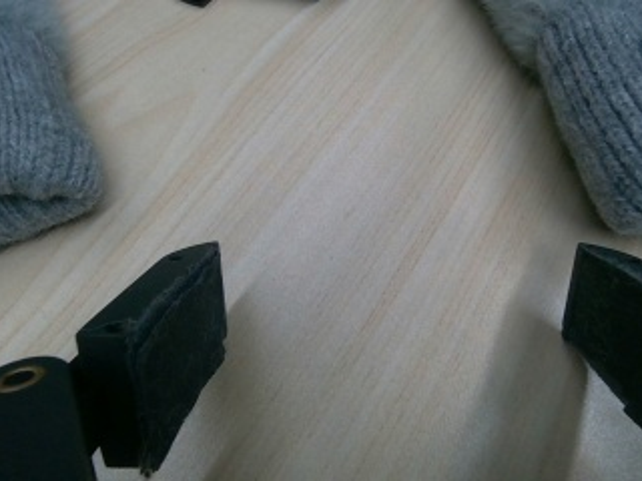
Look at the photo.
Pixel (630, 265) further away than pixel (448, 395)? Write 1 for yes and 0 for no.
0

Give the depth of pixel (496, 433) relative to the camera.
92 mm.

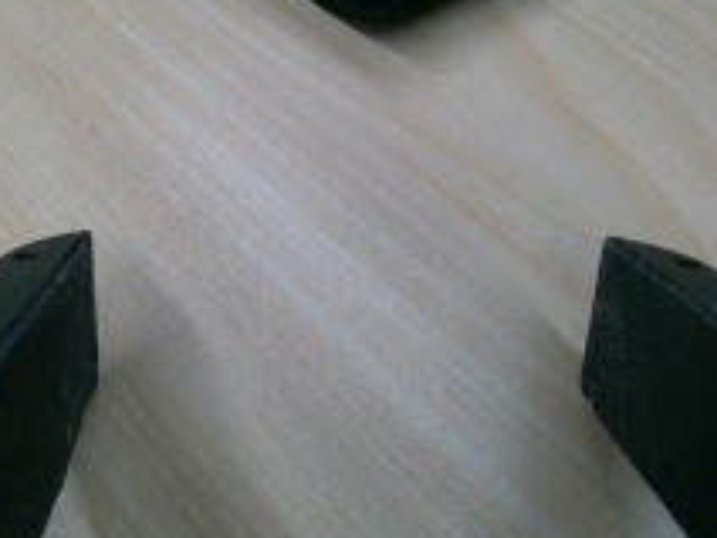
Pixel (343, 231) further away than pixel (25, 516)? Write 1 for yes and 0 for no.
1

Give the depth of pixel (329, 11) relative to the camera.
139 mm.

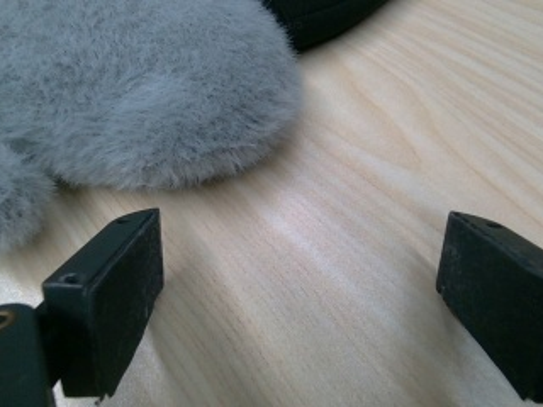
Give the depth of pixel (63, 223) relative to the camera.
112 mm.

